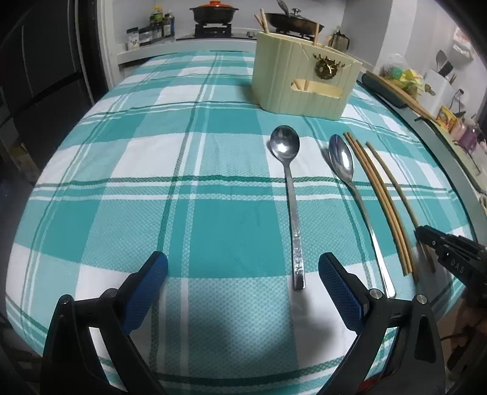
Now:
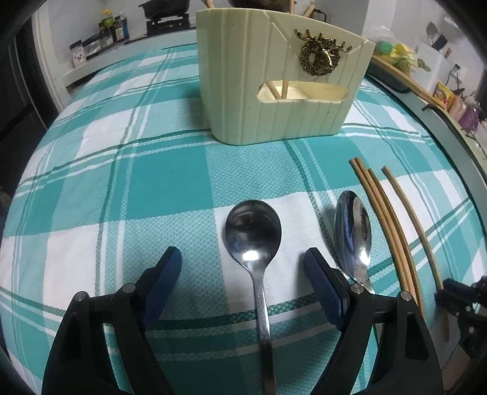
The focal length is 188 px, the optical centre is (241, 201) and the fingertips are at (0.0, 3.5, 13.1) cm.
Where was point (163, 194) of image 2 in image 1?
[232, 125]
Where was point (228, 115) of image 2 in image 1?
[273, 94]
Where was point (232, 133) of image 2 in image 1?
[274, 105]
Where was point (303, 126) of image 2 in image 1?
[315, 109]
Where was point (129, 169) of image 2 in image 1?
[206, 112]
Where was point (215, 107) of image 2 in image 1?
[266, 90]
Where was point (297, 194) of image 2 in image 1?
[308, 137]
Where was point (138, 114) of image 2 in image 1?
[206, 88]
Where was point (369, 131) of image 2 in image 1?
[363, 124]
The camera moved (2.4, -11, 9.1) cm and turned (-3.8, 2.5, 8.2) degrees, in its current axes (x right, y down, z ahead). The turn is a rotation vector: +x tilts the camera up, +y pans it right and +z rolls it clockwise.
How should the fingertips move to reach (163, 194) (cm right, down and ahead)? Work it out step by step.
In image 1: (232, 125)
Lens distortion: too large to triangulate
Depth ≈ 14.2 cm
Right of the camera ≈ -6.3 cm
Down from the camera ≈ -0.5 cm
From the fingertips = (right, down, depth) − fingertips = (-6.3, -0.5, 14.2) − (0.0, 3.5, 13.1) = (-6.3, -4.0, 1.1) cm
Is that point where the fingertips would close? no
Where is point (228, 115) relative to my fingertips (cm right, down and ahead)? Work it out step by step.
In image 1: (273, 94)
Lens distortion: too large to triangulate
Depth ≈ 14.5 cm
Right of the camera ≈ -1.1 cm
Down from the camera ≈ -7.1 cm
From the fingertips = (right, down, depth) − fingertips = (-1.1, -7.1, 14.5) − (0.0, 3.5, 13.1) = (-1.1, -10.6, 1.4) cm
Is that point where the fingertips would close? no
